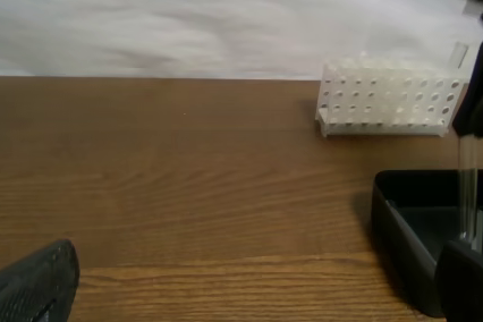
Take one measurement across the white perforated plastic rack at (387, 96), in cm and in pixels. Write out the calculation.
Physical span ≈ 9.8 cm
Edge pixels: (392, 60), (392, 133)
Span in the image = 133 − 60 = 73 px
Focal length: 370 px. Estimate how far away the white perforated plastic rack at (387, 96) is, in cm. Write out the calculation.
Depth = focal length × physical span ÷ span in the image = 370 × 9.8 ÷ 73 = 49.7 cm
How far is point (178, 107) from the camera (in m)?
0.533
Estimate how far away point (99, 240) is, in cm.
31.5
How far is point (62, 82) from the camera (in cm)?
58.1
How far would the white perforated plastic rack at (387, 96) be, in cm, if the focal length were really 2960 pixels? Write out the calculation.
Depth = focal length × physical span ÷ span in the image = 2960 × 9.8 ÷ 73 = 397.4 cm
